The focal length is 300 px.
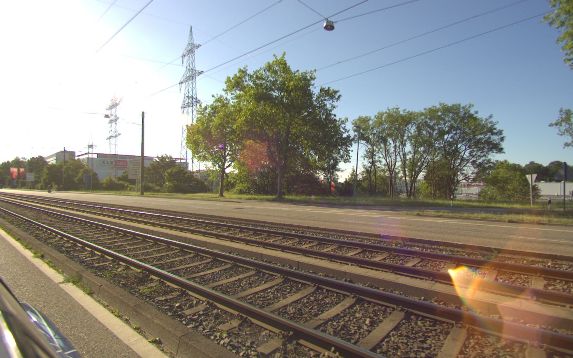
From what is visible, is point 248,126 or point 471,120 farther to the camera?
point 471,120

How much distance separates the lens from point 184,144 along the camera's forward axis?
38.0 m

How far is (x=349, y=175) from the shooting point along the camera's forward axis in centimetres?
6625

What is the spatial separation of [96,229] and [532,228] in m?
16.1

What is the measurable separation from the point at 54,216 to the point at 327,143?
20511mm

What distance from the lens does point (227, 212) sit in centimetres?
1691

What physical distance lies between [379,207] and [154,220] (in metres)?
16.1

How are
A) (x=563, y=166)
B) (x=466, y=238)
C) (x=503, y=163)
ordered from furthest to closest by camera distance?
1. (x=503, y=163)
2. (x=563, y=166)
3. (x=466, y=238)

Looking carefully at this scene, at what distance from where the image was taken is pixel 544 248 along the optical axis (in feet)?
23.2

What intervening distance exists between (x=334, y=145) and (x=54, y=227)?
22.8 m

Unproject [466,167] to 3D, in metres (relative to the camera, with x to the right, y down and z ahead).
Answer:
(29.83, -1.68, 48.09)

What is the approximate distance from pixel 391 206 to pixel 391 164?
22.6 metres

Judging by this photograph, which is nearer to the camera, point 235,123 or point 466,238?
point 466,238

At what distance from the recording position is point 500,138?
4151 centimetres

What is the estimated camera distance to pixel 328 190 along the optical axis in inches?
1950

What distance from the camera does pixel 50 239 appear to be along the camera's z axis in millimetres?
8505

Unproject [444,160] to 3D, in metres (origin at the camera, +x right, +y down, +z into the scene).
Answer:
(23.43, -2.53, 42.97)

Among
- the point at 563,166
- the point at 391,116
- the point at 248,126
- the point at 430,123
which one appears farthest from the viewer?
the point at 391,116

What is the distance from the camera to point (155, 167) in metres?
66.2

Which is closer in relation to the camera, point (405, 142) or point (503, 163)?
point (405, 142)

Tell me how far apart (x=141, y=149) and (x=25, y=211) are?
2606 cm

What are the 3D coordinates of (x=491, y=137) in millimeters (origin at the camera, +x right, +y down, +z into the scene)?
(30123, -5741, 42845)

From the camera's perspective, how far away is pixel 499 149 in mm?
41921
